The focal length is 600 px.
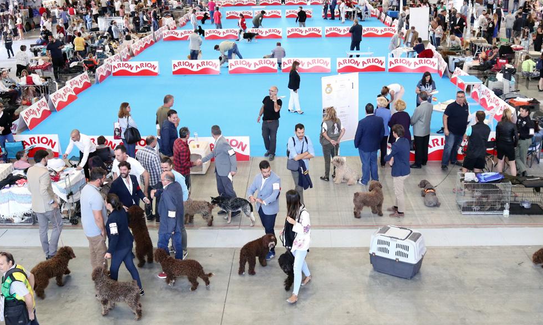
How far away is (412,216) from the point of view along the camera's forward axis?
30.6 ft

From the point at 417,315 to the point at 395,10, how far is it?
26572mm

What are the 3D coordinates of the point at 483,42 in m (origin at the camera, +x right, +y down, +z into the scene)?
(7.49, -4.27, 21.33)

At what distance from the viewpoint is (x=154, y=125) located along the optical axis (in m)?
14.8

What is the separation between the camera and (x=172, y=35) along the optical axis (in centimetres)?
2820

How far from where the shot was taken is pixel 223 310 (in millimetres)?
6986

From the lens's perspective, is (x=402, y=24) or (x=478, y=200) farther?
(x=402, y=24)

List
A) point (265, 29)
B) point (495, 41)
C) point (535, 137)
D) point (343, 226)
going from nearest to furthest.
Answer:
1. point (343, 226)
2. point (535, 137)
3. point (495, 41)
4. point (265, 29)

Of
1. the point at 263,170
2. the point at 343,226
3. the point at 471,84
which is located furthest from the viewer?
the point at 471,84

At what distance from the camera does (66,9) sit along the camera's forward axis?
33.0 meters

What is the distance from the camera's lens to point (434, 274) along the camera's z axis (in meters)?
7.67

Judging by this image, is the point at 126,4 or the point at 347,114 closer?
the point at 347,114

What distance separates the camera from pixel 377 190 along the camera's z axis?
918 cm

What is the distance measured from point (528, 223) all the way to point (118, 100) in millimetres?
11923

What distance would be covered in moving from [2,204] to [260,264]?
14.2ft

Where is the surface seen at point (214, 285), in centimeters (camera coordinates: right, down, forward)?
(-71, 152, 751)

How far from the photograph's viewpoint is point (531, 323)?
21.8ft

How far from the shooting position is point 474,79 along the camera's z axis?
54.6 feet

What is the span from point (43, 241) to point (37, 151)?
1.21 m

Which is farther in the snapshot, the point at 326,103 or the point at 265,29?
the point at 265,29

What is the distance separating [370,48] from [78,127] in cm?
1267

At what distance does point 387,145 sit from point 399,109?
1.19m

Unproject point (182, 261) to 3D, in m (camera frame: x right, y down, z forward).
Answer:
(-1.08, 1.19, 7.28)
